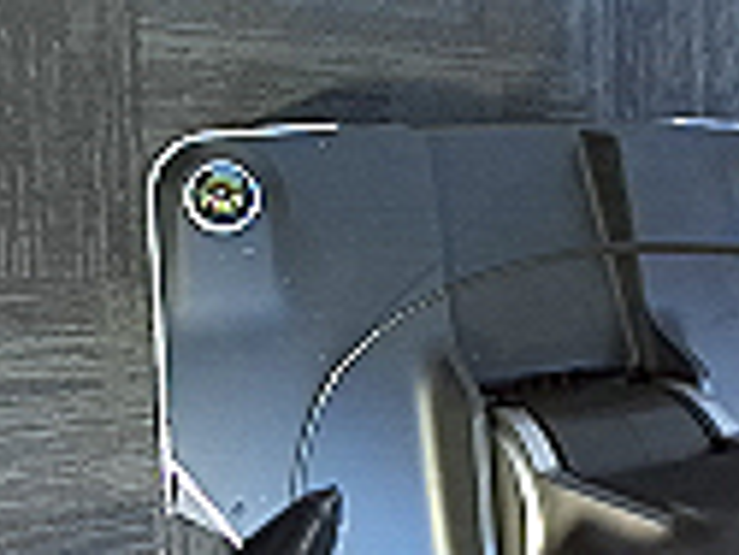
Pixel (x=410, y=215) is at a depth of 437 millimetres.
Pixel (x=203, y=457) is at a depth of 380 millimetres.
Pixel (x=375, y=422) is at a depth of 404 millimetres.
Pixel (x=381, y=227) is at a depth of 431 millimetres.
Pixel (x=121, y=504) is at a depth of 631 millimetres.
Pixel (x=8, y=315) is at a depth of 615 millimetres.
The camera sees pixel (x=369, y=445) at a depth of 401 millimetres.
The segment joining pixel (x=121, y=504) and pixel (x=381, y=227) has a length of 475 millimetres.
